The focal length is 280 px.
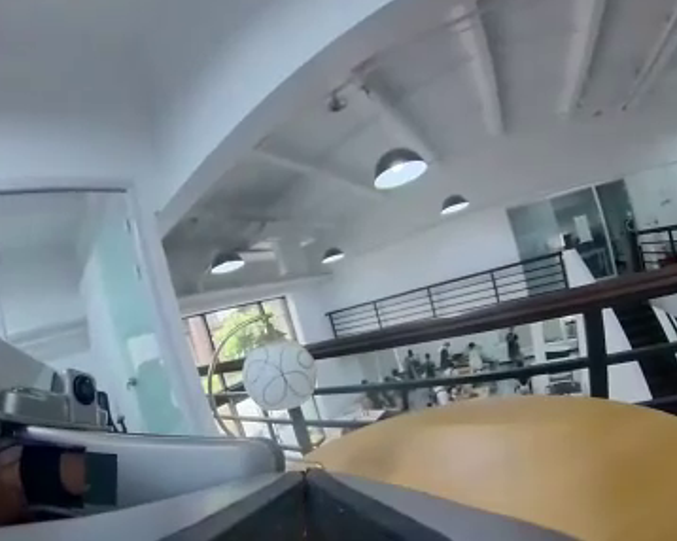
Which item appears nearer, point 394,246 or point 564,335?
point 564,335

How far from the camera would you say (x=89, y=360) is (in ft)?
7.220

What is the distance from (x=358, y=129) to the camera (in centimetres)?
414.4

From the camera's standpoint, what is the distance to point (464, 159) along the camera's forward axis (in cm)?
550.2

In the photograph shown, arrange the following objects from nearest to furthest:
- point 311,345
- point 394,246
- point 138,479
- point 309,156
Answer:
point 138,479 < point 311,345 < point 309,156 < point 394,246

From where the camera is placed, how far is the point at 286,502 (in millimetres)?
75

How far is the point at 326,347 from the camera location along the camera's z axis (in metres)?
1.264

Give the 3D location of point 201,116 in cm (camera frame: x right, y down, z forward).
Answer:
(-77.3, -94.5, 155.1)

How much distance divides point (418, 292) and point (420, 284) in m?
0.168

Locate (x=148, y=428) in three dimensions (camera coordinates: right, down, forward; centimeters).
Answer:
(-167.0, 133.3, 193.1)

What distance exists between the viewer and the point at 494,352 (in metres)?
5.376

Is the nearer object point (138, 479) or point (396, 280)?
point (138, 479)

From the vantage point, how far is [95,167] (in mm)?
1525

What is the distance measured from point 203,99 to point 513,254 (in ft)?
18.556

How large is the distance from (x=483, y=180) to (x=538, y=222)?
4.292ft

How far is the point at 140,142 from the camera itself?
182.8cm

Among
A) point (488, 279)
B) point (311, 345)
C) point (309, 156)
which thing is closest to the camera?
point (311, 345)

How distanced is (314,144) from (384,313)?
3.874 metres

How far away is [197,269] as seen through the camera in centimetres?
457.5

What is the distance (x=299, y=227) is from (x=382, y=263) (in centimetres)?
200.4

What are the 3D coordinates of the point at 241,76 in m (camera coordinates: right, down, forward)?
(-0.469, -1.029, 1.364)

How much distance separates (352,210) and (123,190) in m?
4.765
